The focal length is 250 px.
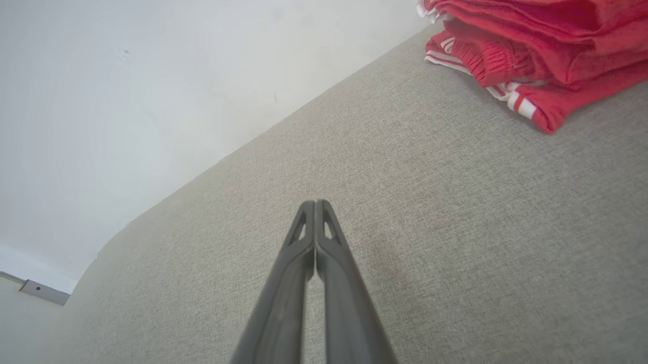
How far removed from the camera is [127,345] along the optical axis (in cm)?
25.4

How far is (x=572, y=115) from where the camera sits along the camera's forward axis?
152mm

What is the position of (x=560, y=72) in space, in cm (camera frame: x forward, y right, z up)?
(14.2, 14.3, 7.8)

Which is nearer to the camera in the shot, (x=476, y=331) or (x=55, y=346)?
(x=476, y=331)

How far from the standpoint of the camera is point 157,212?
0.452 meters

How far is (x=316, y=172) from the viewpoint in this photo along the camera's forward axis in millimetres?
254

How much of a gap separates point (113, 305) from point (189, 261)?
0.492 feet

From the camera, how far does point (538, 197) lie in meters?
0.138

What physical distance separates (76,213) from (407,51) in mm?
1007

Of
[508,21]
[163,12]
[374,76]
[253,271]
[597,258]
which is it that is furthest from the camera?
[163,12]

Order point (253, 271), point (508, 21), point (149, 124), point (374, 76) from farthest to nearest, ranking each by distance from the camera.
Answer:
1. point (149, 124)
2. point (374, 76)
3. point (253, 271)
4. point (508, 21)

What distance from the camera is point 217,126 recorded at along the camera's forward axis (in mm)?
604

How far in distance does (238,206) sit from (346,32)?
43.2cm

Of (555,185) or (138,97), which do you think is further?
(138,97)

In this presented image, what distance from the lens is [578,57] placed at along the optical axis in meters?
0.134

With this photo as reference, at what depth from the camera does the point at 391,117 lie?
0.245 m

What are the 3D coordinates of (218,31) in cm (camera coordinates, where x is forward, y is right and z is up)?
(47.9, -20.8, 33.6)

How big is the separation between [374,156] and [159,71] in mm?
547

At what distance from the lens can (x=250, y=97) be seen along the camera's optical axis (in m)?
0.568

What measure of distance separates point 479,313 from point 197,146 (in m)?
0.682

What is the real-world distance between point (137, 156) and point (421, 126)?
2.346 feet

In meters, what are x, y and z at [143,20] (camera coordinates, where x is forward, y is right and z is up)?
(0.453, -0.346, 0.345)

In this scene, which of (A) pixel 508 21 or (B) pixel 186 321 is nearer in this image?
(A) pixel 508 21
